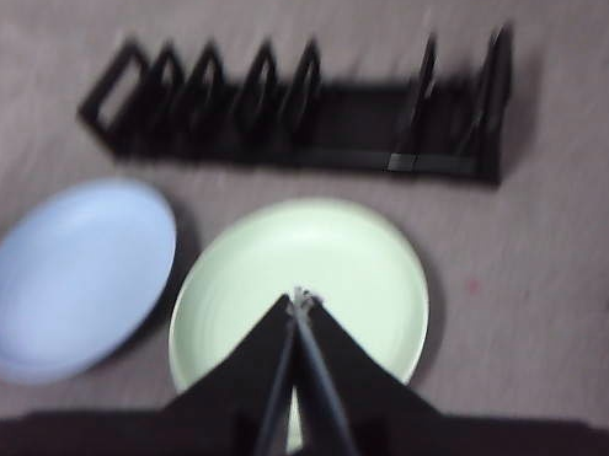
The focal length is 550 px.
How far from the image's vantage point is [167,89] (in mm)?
594

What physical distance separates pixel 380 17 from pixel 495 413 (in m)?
0.43

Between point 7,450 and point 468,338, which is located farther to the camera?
point 468,338

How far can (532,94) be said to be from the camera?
0.50m

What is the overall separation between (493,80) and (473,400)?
0.772ft

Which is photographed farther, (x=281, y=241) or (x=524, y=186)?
(x=281, y=241)

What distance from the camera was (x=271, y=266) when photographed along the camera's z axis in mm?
479

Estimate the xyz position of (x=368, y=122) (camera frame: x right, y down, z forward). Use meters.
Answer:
(0.061, -0.102, 0.526)

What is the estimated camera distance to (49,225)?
557 mm

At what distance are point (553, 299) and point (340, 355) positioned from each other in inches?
13.51

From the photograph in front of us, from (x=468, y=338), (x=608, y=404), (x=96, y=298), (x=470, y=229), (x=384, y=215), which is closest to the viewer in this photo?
(x=608, y=404)

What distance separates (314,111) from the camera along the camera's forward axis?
0.55 meters

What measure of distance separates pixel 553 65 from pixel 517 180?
135 mm

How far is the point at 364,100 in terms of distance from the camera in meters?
0.54

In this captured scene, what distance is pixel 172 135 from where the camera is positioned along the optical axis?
1.817 feet

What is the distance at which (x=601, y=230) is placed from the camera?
16.30 inches

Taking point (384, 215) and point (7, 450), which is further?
point (384, 215)

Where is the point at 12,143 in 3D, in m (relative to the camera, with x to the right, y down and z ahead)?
(-0.355, -0.104, 0.673)

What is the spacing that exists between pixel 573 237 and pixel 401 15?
32.3 cm

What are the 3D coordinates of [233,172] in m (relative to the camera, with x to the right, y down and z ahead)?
(-0.071, -0.055, 0.551)

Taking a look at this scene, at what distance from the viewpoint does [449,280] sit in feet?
1.40

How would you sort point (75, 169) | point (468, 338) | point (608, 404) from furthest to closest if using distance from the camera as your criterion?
point (75, 169) > point (468, 338) > point (608, 404)

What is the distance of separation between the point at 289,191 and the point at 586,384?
0.930ft
